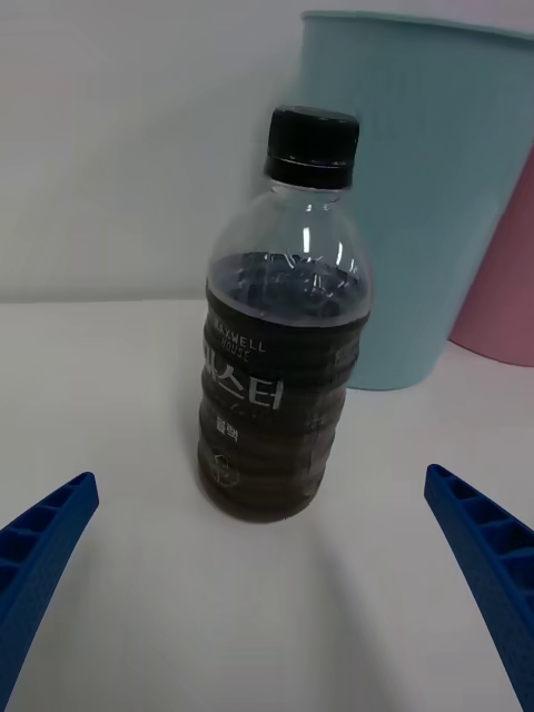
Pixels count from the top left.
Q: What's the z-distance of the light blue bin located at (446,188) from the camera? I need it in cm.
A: 25.2 centimeters
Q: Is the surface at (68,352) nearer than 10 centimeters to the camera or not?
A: no
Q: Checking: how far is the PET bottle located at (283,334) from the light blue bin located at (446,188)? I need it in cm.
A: 16.4 centimeters
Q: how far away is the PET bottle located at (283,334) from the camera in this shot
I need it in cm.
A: 15.8 centimeters
